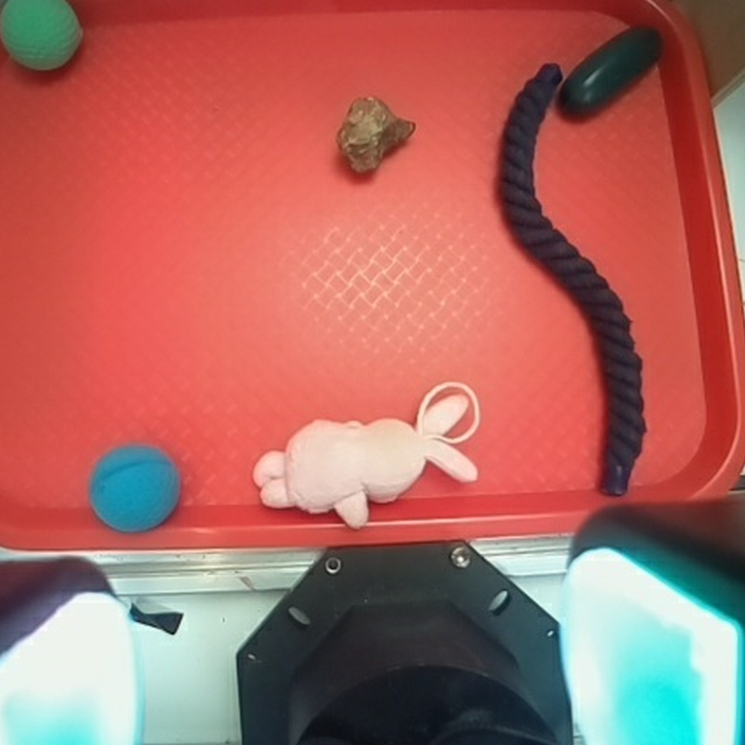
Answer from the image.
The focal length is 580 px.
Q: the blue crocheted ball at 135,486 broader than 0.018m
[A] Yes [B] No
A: A
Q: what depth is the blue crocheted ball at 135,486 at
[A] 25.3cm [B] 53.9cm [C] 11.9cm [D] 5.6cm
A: A
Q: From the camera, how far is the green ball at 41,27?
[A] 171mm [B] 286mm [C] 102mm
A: B
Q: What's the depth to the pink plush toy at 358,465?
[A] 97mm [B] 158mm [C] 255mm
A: C
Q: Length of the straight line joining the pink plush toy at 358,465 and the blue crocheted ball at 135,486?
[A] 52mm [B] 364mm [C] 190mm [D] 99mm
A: D
